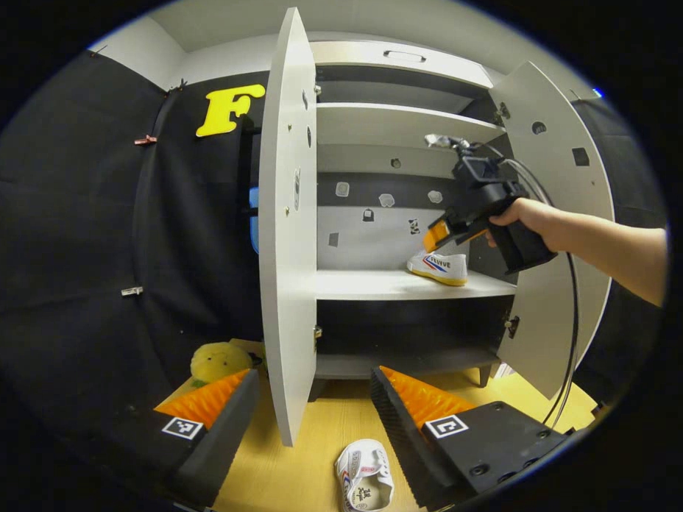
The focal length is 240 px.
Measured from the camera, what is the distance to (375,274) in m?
0.628

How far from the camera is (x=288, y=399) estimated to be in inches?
8.05

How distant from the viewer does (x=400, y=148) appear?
670mm

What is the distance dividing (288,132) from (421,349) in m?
0.570

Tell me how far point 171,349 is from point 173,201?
0.725 m

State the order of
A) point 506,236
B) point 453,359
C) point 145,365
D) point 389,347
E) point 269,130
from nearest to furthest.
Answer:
point 269,130 → point 506,236 → point 453,359 → point 389,347 → point 145,365

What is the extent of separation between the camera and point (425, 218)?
692 millimetres

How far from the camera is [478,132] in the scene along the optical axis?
1.540 feet

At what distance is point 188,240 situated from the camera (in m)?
0.759

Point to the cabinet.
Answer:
[401,64]

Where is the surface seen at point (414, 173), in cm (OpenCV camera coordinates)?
(23.7, -29.1, 67.8)

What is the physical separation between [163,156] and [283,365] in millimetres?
1033

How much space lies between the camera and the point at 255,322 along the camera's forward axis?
81.6 centimetres

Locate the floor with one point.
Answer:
[298,465]

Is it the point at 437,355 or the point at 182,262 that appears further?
the point at 182,262

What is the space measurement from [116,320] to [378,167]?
3.637 feet

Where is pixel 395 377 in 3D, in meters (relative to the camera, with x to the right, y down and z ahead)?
(0.037, 0.087, 0.129)

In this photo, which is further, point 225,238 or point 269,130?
point 225,238

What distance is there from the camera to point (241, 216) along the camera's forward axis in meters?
0.776
